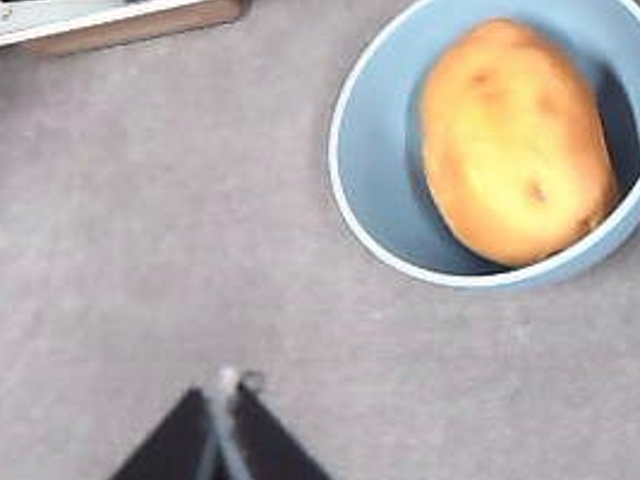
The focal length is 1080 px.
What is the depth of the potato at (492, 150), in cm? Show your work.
Real size: about 6.4 cm
Edge pixels: (426, 184), (596, 99)
Apparent size = sqrt((596 - 426)^2 + (184 - 99)^2) = 190 px
Depth = focal length * real size / apparent size = 1080 * 6.4 / 190 = 36.4 cm
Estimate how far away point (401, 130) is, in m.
0.423
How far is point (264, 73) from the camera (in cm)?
50.9
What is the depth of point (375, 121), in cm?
41.8
